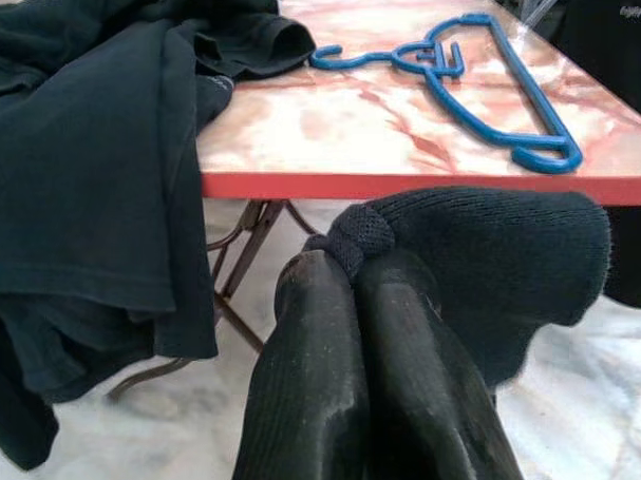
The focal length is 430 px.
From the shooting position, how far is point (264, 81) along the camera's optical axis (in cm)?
33.4

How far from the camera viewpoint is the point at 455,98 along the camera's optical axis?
0.952ft

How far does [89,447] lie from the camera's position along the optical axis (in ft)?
2.72

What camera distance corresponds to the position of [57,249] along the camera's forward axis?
21.5 cm

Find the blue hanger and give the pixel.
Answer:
(475, 89)

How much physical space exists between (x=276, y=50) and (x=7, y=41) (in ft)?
0.60

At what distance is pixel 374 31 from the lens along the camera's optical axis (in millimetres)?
454

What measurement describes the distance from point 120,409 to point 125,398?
26 mm

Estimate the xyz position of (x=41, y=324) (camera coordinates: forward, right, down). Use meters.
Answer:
(0.253, -0.168, 0.051)

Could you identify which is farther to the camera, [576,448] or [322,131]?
[576,448]

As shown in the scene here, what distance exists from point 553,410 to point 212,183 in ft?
3.05

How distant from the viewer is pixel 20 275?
8.63 inches

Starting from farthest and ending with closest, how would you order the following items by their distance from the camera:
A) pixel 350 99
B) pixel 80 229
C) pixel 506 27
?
pixel 506 27
pixel 350 99
pixel 80 229

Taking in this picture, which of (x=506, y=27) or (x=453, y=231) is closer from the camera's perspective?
(x=453, y=231)

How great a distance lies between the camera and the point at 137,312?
21.8 cm

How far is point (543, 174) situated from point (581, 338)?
99.7cm

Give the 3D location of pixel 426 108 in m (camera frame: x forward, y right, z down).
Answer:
(0.280, 0.070, -0.087)

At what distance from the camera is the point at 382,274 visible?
8.2 cm

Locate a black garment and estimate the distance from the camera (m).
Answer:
(484, 253), 0.100 m
